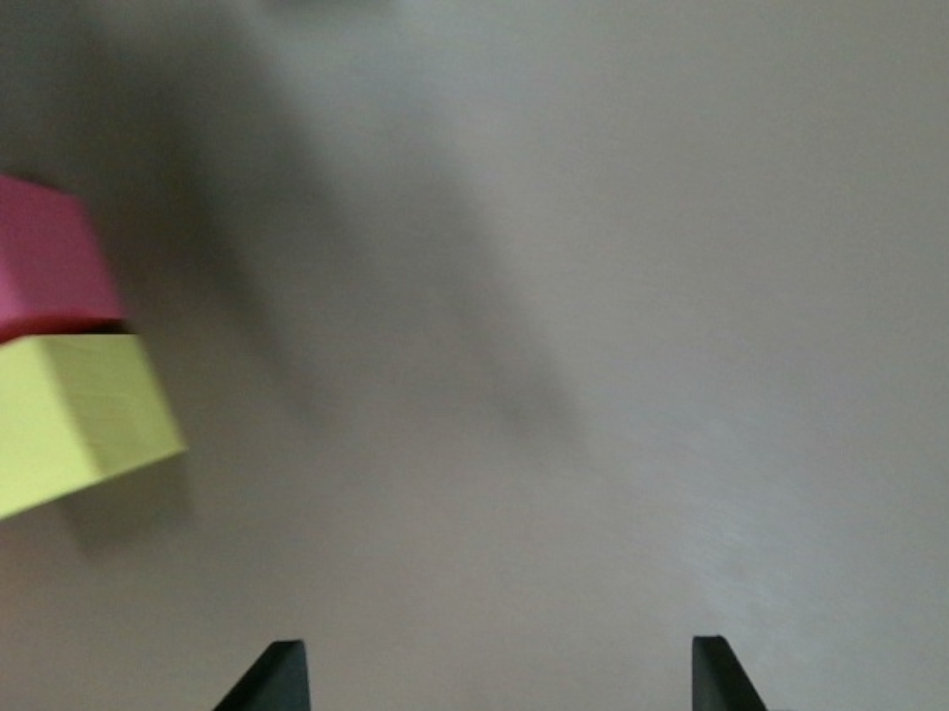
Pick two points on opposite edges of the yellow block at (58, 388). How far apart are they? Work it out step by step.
Actual size ~ 5.9 cm
Endpoints: (39, 336), (93, 483)
Size in the image = sqrt((93 - 39)**2 + (483 - 336)**2) = 157 px
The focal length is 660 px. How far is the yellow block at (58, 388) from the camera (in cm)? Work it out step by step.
Distance from the camera = focal length * actual size / size in the image = 660 * 5.9 / 157 = 24.8 cm
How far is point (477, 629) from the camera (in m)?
0.32
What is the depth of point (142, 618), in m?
0.32
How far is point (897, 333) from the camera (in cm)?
30.7
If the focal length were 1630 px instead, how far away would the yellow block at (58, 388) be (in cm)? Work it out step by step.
Distance from the camera = focal length * actual size / size in the image = 1630 * 5.9 / 157 = 61.3 cm
